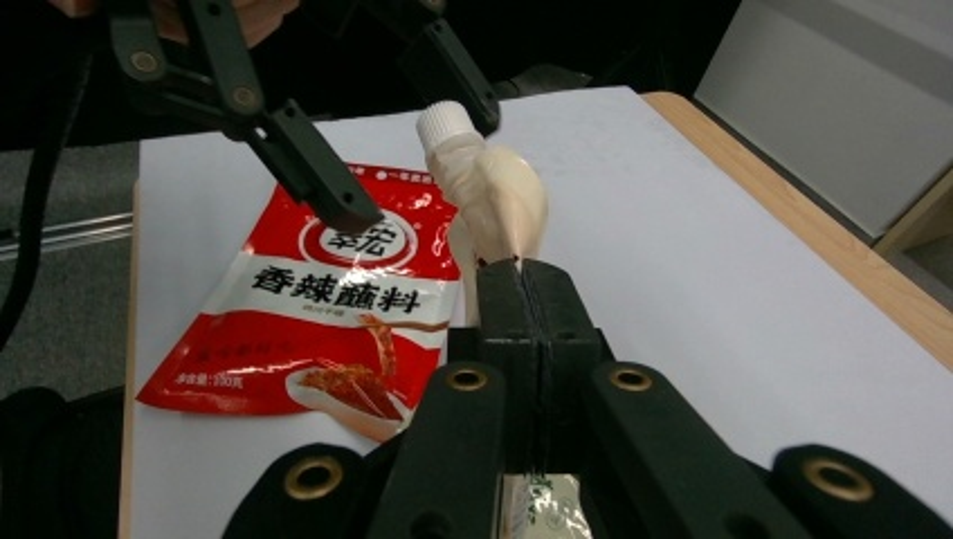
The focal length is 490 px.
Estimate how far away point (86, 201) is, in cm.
122.0
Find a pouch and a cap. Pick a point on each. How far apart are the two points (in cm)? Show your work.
Pouch: pixel (500, 198), depth ≈ 13.5 cm
Cap: pixel (443, 117), depth ≈ 16.3 cm
Offset in the image plane ≈ 3.6 cm
Depth offset = 16.3 - 13.5 = 2.8 cm
Total distance = √(offset in the image plane² + depth offset²) = √(3.6² + 2.8²) = 4.6 cm
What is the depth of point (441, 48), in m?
0.164
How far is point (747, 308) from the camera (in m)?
0.355
